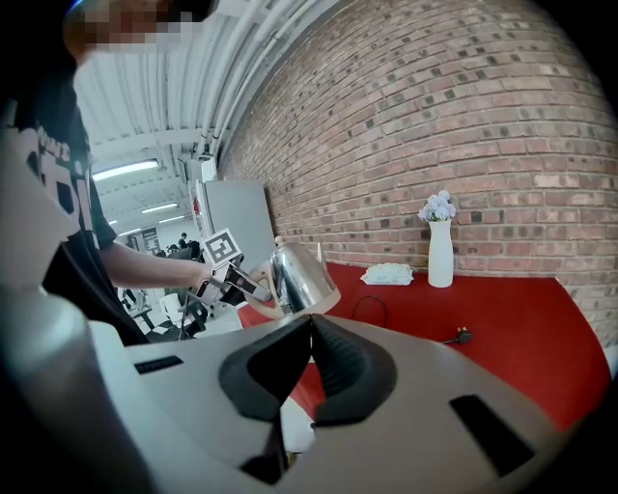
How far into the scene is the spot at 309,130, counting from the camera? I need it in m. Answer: It's 0.78 metres away.
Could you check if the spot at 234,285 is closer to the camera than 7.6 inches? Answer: No
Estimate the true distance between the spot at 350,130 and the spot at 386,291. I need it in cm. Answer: Estimated: 76 centimetres.
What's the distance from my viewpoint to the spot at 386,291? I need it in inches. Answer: That's 20 inches.
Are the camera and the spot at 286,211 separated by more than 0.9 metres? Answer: Yes
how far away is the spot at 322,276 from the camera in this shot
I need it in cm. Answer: Depth: 34 centimetres.
